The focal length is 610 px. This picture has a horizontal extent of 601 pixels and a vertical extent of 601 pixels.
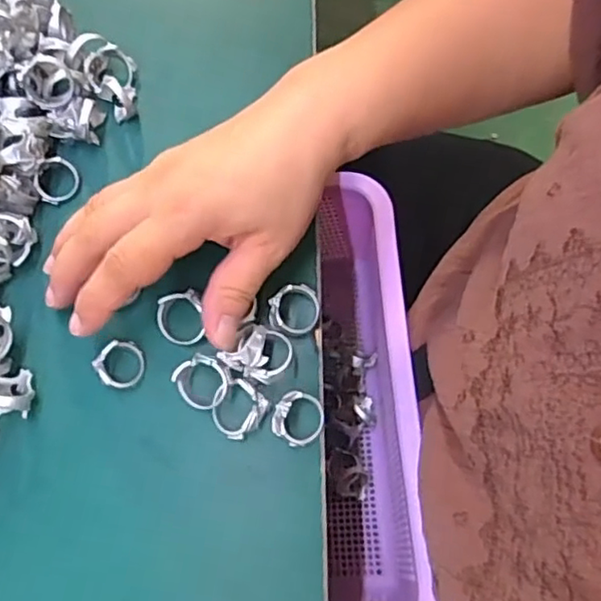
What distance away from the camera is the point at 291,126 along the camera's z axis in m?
0.27

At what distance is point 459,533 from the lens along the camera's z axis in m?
0.24

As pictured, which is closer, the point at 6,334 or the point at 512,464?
the point at 512,464

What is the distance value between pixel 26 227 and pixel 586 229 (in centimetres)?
25.2

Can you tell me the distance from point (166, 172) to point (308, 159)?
0.06m

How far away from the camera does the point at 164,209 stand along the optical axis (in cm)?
25.7

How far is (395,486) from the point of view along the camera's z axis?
0.40 meters

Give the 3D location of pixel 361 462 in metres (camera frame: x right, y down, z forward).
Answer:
(0.042, 0.111, 0.420)

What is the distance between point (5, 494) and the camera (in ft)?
0.93

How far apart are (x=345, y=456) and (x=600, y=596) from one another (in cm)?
25.5

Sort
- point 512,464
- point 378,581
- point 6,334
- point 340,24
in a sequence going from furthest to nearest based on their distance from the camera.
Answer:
point 340,24 → point 378,581 → point 6,334 → point 512,464

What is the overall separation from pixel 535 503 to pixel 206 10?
12.25 inches

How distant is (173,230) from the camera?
0.26 m

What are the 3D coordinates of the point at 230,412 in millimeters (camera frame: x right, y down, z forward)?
(-33, 53, 294)

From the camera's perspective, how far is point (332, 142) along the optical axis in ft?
0.89

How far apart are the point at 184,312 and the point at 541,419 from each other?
17.3 centimetres

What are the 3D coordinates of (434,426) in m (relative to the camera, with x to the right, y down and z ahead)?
(0.064, 0.060, 0.290)

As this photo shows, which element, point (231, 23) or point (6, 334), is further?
point (231, 23)

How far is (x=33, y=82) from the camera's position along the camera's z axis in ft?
1.06

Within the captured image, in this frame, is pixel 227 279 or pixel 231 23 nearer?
pixel 227 279

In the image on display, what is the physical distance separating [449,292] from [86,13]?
0.27 metres

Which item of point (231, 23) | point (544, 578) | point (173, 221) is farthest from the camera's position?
point (231, 23)

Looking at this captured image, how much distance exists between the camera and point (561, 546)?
0.19 m
